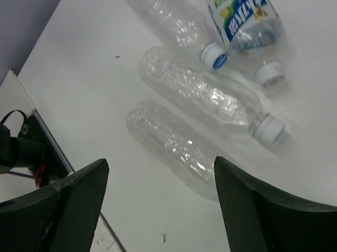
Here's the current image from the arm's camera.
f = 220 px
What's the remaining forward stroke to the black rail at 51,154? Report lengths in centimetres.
18.4
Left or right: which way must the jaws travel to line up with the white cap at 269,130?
right
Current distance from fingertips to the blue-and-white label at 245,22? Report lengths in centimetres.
19.4
